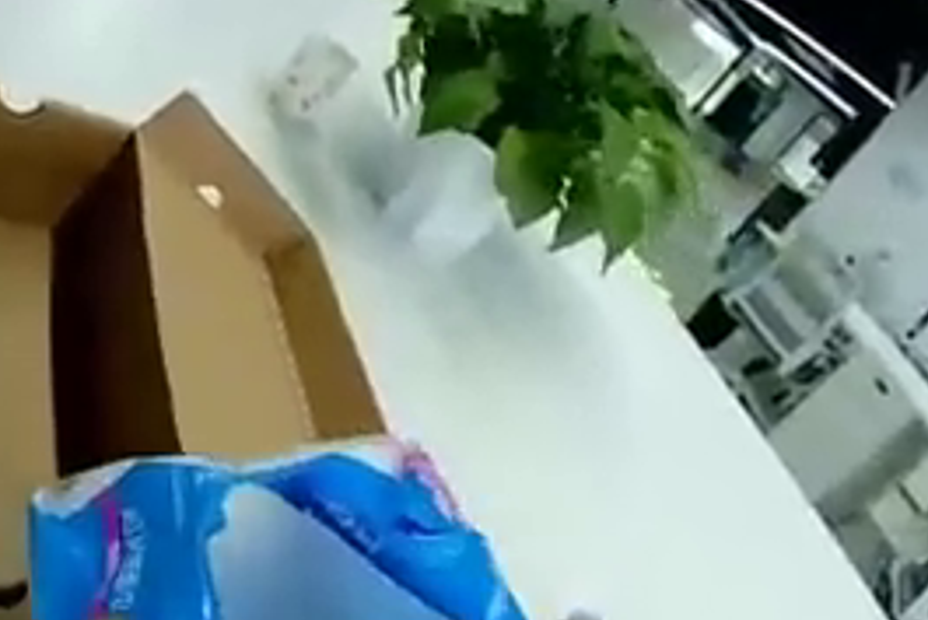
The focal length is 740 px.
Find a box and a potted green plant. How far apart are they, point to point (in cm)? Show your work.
Box: at (113, 295), depth ≈ 33.6 cm
Potted green plant: at (534, 71), depth ≈ 63.5 cm
Offset across the image ≈ 30.0 cm
Depth offset = 63.5 − 33.6 = 29.9 cm
Straight-line distance = √(offset across the image² + depth offset²) = √(30.0² + 29.9²) = 42.4 cm
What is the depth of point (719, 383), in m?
1.042
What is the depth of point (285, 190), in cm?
64.9
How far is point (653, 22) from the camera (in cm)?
589.1
